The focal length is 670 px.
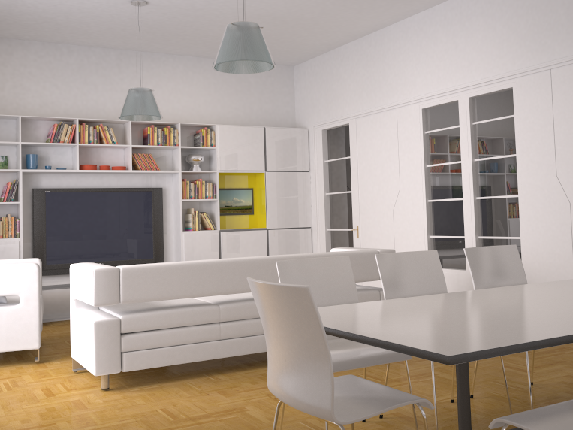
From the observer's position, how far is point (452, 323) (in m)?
2.63

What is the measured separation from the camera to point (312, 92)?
32.1 feet

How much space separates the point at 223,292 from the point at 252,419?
1314mm

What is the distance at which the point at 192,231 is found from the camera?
9.02m

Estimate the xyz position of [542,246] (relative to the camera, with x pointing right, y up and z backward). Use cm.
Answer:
(241, -30, -626)

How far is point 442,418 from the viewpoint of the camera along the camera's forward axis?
382 cm

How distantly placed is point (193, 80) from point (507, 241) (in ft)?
16.4

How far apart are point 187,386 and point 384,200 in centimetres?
432

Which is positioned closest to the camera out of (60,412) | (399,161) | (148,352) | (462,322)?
(462,322)

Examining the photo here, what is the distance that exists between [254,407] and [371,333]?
193 centimetres

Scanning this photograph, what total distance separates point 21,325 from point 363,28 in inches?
206

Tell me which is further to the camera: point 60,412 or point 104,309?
point 104,309

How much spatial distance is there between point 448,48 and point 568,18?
155 cm

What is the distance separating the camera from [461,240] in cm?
726

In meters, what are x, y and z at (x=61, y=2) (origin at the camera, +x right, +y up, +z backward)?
(-2.38, 2.24, -6.96)

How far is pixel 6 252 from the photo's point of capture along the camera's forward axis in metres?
7.88

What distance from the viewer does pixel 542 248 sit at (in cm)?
626

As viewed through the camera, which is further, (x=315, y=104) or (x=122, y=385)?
(x=315, y=104)

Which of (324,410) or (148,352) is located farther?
(148,352)

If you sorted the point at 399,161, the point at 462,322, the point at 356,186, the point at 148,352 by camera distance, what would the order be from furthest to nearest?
1. the point at 356,186
2. the point at 399,161
3. the point at 148,352
4. the point at 462,322

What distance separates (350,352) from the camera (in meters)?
3.37

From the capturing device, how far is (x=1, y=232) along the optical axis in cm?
790

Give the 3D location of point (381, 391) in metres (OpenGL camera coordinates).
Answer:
(0.37, -0.68, -2.61)
